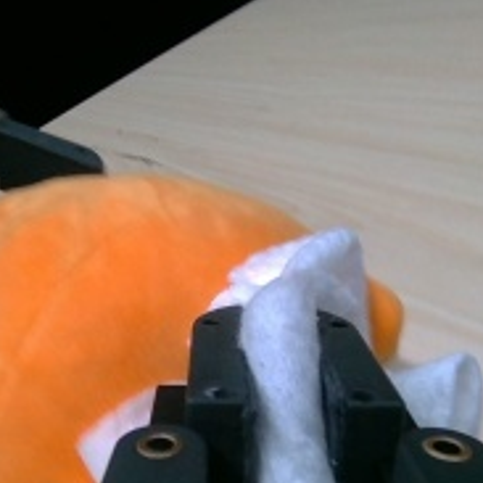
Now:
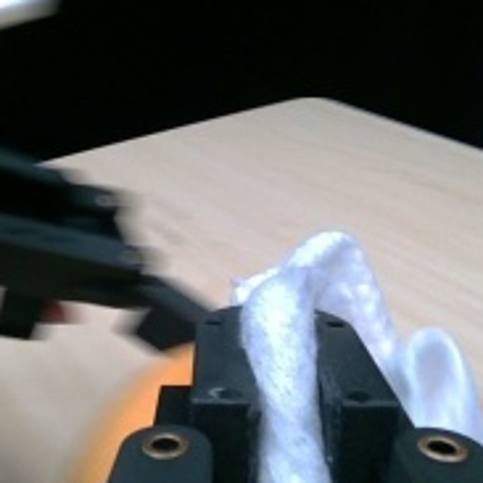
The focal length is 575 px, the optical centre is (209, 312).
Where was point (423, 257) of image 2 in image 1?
[411, 89]
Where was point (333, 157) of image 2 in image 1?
[306, 31]
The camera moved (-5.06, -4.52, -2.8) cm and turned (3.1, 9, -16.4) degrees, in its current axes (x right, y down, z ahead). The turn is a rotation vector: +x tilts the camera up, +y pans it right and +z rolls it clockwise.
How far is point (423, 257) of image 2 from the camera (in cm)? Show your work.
In image 1: (411, 89)
Lens distortion: small
Without the rotation = (411, 89) rotated by (-3.1, -9, 16.4) degrees = (359, 182)
Disparity in y = 182 - 257 = -75 px
Pixels from centre = 182 - 312 = -130 px
Depth = (focal length · move down - pixels from centre · move ahead) / disparity = (575 · (-4.52) - (-130) · (-2.8)) / (-75) = (-2599 - 364) / (-75) = -2963 / (-75) = 39.5 cm
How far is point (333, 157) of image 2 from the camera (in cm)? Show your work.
In image 1: (306, 31)
Lens distortion: small
Without the rotation = (306, 31) rotated by (-3.1, -9, 16.4) degrees = (282, 98)
Disparity in y = 98 - 157 = -59 px
Pixels from centre = 98 - 312 = -214 px
Depth = (focal length · move down - pixels from centre · move ahead) / disparity = (575 · (-4.52) - (-214) · (-2.8)) / (-59) = (-2599 - 599.2) / (-59) = -3198.2 / (-59) = 54.2 cm
